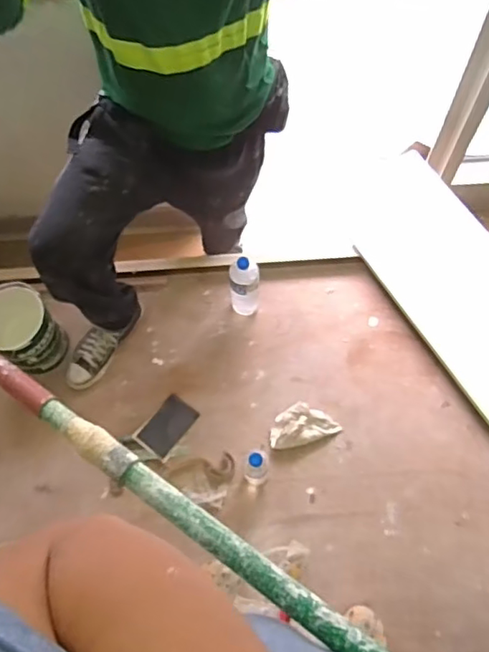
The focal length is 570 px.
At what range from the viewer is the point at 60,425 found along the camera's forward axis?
554mm

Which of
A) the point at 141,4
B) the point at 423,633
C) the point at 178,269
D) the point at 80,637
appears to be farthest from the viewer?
the point at 178,269

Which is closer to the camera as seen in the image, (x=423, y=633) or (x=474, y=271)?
(x=423, y=633)

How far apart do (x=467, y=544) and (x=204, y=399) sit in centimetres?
72.9

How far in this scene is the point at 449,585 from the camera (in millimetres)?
1355

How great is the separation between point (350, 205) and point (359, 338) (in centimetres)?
53.8

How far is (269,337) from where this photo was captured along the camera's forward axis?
161.7 cm

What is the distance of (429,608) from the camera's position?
1.36 meters

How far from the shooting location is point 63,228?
1.12 meters

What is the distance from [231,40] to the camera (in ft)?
3.53

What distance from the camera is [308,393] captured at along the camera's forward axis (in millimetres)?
1526

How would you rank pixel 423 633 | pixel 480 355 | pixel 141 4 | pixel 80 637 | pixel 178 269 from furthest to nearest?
pixel 178 269 → pixel 480 355 → pixel 423 633 → pixel 141 4 → pixel 80 637

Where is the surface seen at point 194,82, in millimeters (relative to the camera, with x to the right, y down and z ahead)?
(-99, -483, 1094)

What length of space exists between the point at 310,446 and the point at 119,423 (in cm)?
51.7

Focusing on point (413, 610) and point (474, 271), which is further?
point (474, 271)

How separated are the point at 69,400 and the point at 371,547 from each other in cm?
87.9

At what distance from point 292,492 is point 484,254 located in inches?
34.01

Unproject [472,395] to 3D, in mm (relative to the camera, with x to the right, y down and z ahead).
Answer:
(595, 181, 1495)

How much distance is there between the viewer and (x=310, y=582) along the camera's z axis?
1.50 m

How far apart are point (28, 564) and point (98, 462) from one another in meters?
0.26

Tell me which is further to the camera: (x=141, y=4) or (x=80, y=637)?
(x=141, y=4)

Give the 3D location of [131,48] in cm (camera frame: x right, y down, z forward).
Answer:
(-21.4, -52.7, 104.4)

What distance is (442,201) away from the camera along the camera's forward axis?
174.2 centimetres
